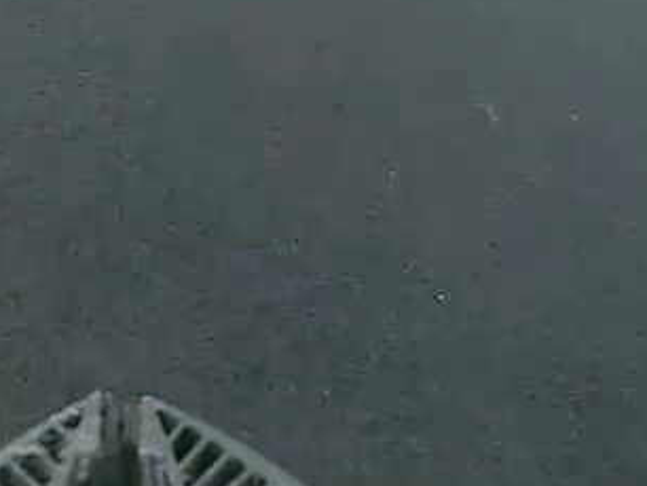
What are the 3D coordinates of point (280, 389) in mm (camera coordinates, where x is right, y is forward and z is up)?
(-10, 224, -34)

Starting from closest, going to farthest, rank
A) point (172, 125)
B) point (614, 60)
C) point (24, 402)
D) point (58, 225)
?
point (24, 402) < point (58, 225) < point (172, 125) < point (614, 60)

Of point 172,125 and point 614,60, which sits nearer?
point 172,125

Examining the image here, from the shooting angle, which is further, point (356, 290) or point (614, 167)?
point (614, 167)

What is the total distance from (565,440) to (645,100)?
141 millimetres

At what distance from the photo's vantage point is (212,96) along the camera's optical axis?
0.928ft

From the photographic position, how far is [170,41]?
0.978ft

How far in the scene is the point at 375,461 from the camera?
0.718 feet

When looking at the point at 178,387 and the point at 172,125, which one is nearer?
the point at 178,387

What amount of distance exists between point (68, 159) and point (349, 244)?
7.9 centimetres

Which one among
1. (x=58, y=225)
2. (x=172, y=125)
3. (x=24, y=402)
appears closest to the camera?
(x=24, y=402)

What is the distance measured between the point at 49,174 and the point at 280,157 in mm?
65

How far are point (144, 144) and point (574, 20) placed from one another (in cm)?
17.4

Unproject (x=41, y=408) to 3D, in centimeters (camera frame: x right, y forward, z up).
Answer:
(-6.2, 20.7, -3.7)

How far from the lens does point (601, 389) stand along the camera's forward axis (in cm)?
24.6

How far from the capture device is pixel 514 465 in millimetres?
227

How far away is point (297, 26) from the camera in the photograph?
1.047 feet

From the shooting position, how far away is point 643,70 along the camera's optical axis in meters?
0.343

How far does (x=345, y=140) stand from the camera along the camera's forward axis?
283mm

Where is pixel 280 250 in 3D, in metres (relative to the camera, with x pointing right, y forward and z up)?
(-0.011, 0.250, -0.002)

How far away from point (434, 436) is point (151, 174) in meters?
0.100

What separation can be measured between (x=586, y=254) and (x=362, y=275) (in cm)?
6.4

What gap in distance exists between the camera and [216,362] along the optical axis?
0.737ft
